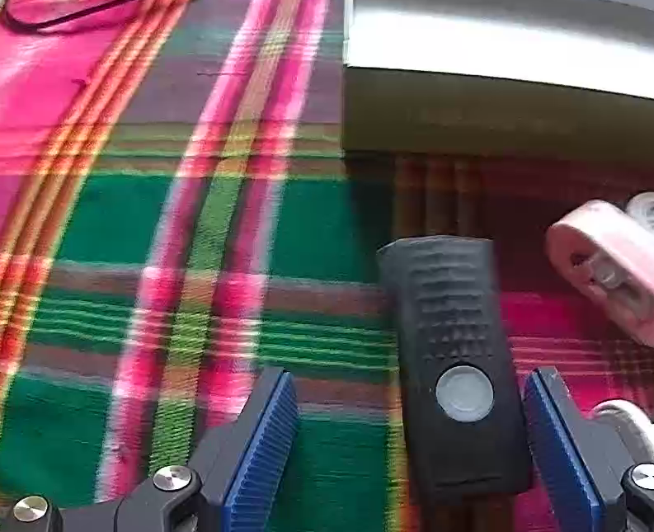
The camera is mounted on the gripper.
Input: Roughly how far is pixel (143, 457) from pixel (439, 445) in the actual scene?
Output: 75 mm
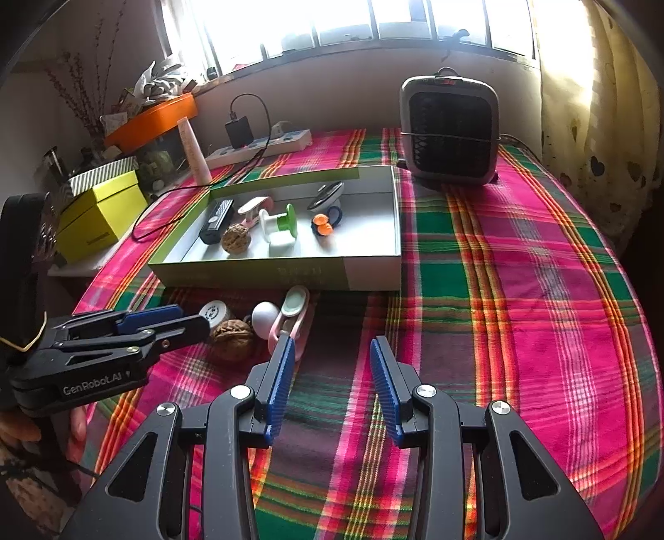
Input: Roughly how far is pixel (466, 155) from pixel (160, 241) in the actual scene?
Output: 428 mm
